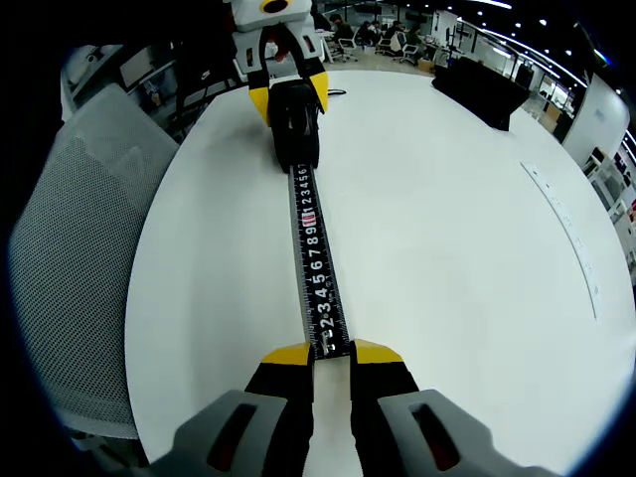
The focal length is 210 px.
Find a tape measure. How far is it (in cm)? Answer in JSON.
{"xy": [323, 315], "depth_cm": 12.6}
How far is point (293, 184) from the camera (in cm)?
18.7
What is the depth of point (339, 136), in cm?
24.0
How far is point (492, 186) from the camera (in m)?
0.193
